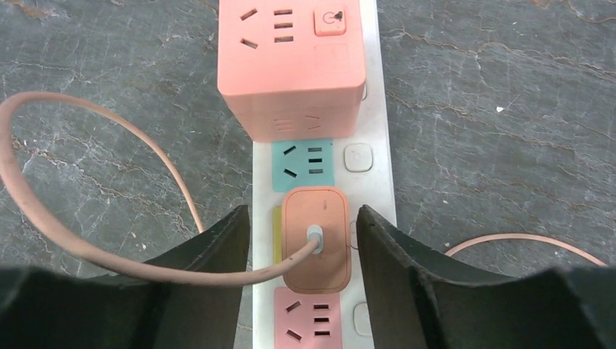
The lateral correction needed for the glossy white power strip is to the right.
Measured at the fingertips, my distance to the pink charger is 7 cm.
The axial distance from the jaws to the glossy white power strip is 2 cm.
